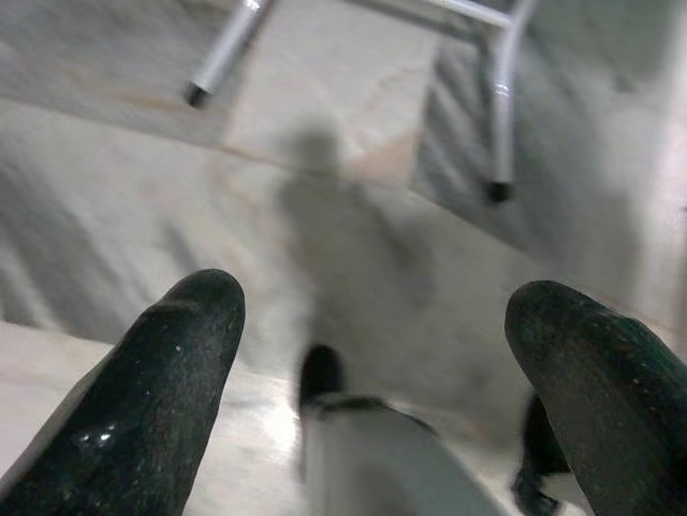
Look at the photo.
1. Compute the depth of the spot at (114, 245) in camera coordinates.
62.8 cm or so.
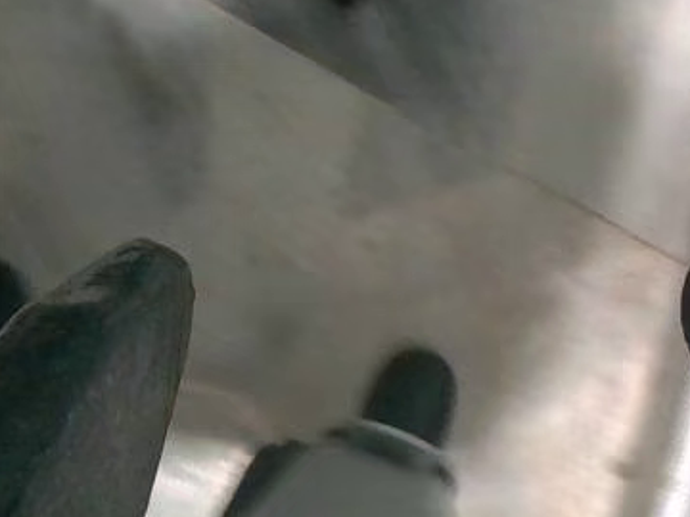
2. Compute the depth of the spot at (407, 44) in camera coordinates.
64.0 cm or so.
